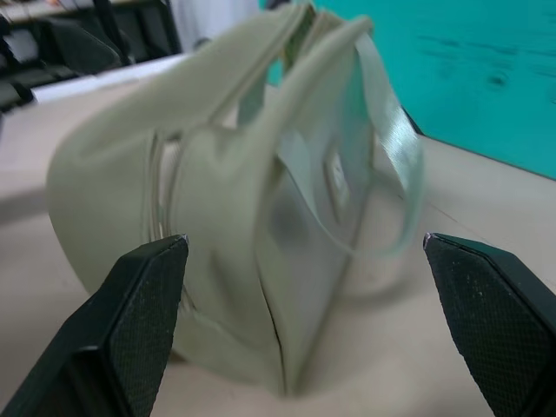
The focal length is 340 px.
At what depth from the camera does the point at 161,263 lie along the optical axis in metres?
0.08

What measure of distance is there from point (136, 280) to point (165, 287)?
0.01 meters

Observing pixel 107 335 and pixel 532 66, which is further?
pixel 532 66

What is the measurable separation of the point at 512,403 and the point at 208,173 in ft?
0.33

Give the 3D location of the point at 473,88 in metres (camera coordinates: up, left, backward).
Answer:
(0.117, -0.193, -0.326)

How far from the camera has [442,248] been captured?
92mm

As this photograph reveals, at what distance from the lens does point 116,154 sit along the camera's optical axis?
0.432 feet

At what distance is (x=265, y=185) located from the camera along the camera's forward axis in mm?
134

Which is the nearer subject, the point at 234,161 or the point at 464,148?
the point at 234,161

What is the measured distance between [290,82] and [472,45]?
268 mm

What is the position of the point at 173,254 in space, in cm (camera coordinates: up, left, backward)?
(-1.2, 2.6, -8.8)

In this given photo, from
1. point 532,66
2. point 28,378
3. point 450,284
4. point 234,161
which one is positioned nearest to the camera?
point 28,378

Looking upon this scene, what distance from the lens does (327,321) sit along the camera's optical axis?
0.678 ft

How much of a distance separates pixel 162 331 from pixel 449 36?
365 millimetres

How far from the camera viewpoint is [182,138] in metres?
0.13

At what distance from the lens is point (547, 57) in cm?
27.2

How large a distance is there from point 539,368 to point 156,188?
11.5 cm

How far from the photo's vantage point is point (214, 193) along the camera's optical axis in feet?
0.39

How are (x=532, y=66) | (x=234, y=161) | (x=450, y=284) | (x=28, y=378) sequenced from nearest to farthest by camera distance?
1. (x=28, y=378)
2. (x=450, y=284)
3. (x=234, y=161)
4. (x=532, y=66)

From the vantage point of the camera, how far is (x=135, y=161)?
0.421 feet

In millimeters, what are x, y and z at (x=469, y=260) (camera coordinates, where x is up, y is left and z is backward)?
(-12, -46, -79)

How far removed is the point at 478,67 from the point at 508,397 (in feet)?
1.09
